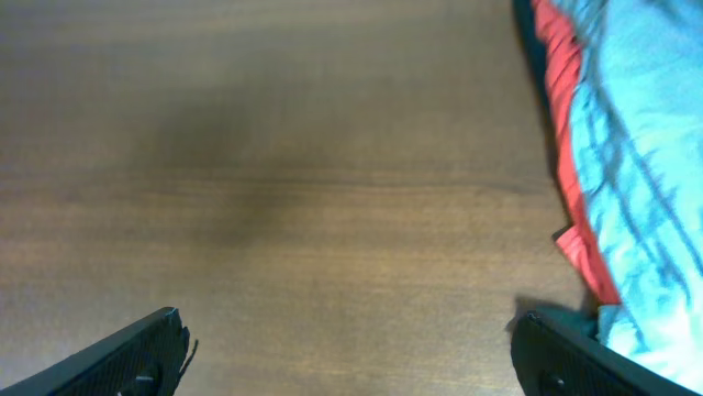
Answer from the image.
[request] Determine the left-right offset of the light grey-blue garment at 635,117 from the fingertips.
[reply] right: 10.6 in
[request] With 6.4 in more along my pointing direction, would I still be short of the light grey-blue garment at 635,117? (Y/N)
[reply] Y
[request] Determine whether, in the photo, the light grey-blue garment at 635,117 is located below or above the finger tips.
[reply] above
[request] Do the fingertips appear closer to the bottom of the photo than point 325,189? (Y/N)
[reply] Y
